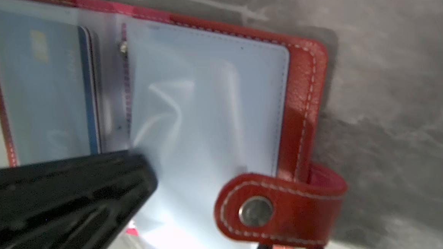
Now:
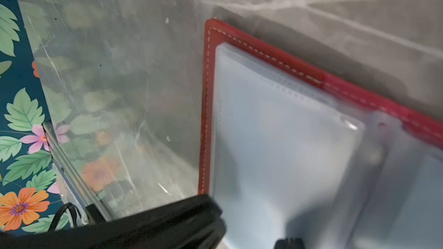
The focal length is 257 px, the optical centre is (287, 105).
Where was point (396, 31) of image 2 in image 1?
out of view
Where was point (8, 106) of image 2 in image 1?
out of view
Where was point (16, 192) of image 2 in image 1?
out of view
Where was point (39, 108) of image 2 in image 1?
out of view
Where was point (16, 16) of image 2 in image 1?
out of view
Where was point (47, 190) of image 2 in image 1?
out of view
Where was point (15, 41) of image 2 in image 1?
out of view
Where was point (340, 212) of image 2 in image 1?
[125, 130]
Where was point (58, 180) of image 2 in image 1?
out of view
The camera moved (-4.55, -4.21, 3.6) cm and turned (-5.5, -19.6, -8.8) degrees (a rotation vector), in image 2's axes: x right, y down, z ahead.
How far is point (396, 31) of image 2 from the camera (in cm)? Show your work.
Match in image 1: out of view, so can't triangulate
Depth: about 6.7 cm
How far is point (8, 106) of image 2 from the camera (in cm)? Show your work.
Match in image 1: out of view, so can't triangulate
Depth: about 43.2 cm
